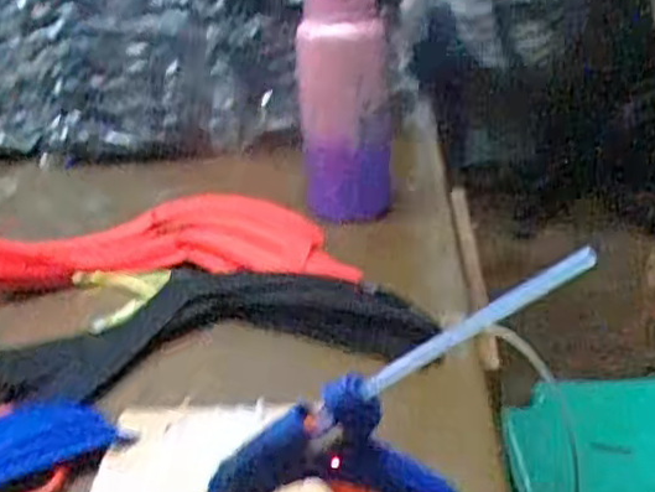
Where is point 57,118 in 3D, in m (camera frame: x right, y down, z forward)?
(-0.323, -0.153, 1.010)

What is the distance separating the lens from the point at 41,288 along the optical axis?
72.9 cm

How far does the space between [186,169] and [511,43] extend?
1610 mm

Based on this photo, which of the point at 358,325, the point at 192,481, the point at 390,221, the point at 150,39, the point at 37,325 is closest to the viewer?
the point at 192,481

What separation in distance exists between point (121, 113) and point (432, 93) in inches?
16.66

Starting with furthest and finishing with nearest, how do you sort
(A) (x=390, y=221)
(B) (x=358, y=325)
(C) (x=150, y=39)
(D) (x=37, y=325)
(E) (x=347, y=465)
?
(C) (x=150, y=39)
(A) (x=390, y=221)
(D) (x=37, y=325)
(B) (x=358, y=325)
(E) (x=347, y=465)

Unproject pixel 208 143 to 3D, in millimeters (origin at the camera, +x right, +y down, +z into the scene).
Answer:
(-150, -130, 1062)

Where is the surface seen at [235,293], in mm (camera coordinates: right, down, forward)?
(-75, 38, 687)

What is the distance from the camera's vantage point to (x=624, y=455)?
0.94 metres

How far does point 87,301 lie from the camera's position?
737 mm

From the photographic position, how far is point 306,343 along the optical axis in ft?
2.14

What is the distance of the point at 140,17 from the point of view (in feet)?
3.12

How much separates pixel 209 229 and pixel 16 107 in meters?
0.39

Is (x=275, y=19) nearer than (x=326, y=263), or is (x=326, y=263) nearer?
(x=326, y=263)

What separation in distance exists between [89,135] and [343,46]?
15.56 inches

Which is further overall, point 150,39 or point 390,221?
point 150,39

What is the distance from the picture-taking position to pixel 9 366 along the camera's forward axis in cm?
62.2

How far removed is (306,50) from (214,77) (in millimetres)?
258

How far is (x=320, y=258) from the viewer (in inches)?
28.24

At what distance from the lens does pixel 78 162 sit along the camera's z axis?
1.05 metres

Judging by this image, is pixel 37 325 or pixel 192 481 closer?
pixel 192 481

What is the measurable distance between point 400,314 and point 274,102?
46.3cm

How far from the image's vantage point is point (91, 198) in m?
1.09
